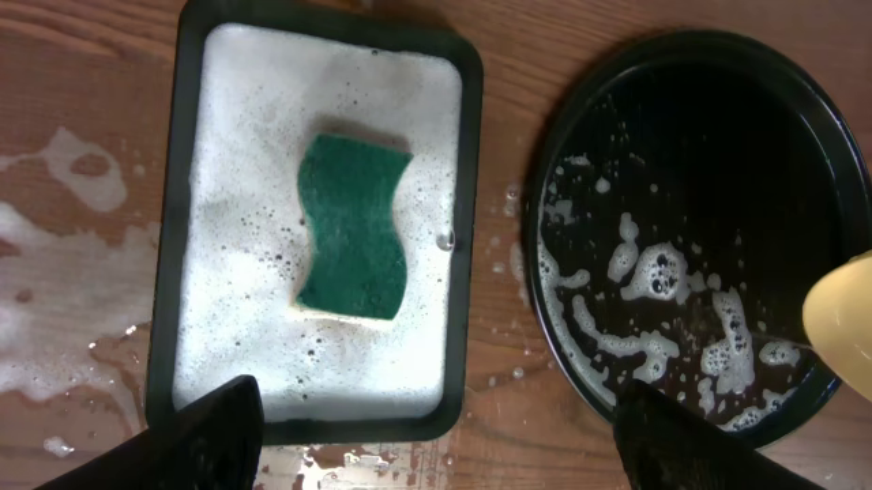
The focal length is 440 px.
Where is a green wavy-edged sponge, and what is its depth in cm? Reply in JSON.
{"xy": [354, 225], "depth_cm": 28.5}
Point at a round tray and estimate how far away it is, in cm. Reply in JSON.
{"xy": [709, 150], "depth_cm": 38.8}
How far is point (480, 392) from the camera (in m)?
0.34
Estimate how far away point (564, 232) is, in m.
0.35
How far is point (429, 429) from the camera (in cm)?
29.8
